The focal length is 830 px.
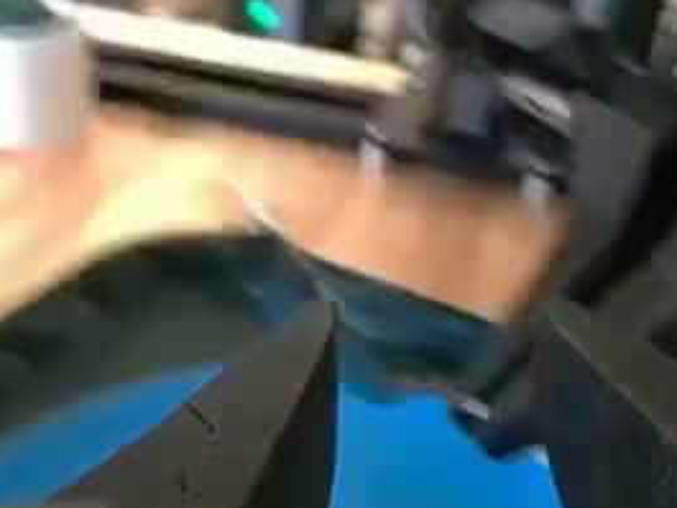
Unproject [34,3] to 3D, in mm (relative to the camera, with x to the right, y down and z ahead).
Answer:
(-188, -156, 510)

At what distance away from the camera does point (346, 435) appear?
1.068 ft

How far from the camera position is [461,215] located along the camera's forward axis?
1.636 ft

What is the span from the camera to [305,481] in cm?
7.9

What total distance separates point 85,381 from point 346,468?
4.59 inches

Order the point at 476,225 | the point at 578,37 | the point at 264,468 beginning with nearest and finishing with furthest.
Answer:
1. the point at 264,468
2. the point at 578,37
3. the point at 476,225

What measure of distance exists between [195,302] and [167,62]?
283mm

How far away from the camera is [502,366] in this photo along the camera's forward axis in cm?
18.1

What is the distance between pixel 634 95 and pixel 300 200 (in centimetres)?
31.9

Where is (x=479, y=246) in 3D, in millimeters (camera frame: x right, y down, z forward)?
(80, -5, 471)

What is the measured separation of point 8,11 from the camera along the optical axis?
0.505 metres

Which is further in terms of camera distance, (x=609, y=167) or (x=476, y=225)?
(x=476, y=225)

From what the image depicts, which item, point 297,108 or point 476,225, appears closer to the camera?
point 476,225

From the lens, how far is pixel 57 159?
0.519m

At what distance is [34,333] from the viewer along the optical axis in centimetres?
36.2

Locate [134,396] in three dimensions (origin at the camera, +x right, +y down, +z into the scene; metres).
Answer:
(-0.082, 0.057, 0.342)

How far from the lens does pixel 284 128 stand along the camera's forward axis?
572 millimetres

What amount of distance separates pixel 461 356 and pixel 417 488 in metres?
0.080

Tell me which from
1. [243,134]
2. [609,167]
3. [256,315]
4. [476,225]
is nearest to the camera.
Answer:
[609,167]

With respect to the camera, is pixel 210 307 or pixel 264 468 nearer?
pixel 264 468

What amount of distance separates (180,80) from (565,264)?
0.471 meters

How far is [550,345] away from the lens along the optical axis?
9.8cm

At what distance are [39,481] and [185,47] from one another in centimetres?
44.7
